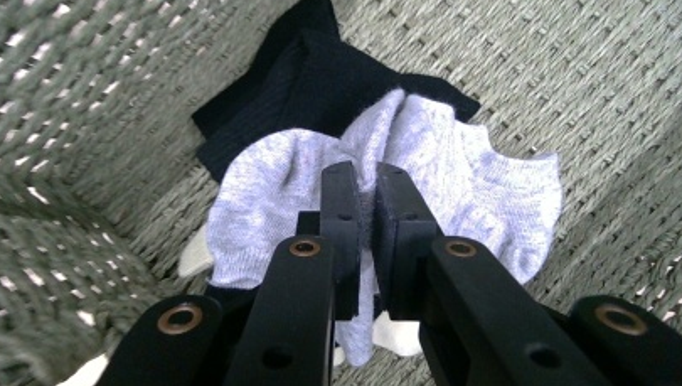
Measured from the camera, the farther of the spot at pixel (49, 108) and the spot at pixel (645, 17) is the spot at pixel (645, 17).
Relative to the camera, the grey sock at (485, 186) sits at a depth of 16.6 cm.
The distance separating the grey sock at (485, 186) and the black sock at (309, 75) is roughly 9.2 cm.
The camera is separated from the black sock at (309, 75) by 15.3 cm.
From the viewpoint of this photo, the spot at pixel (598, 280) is 19.4 cm away.
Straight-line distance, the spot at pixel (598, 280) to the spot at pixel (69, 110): 26.9 cm.
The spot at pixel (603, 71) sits 19.6 cm from the camera.
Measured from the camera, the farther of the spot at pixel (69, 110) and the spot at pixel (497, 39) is the spot at pixel (497, 39).
